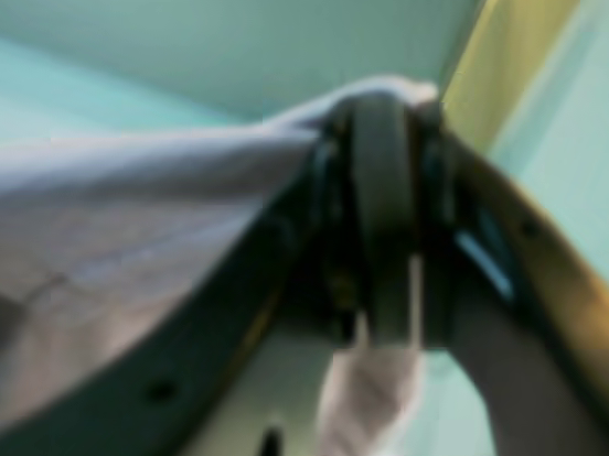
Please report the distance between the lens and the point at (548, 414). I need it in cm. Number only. 6.5
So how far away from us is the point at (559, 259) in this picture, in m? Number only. 0.073
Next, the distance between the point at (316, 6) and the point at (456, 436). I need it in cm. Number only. 37.1
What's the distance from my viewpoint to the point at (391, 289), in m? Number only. 0.096
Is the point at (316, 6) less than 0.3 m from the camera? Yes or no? No
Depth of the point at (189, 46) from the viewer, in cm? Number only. 59.8
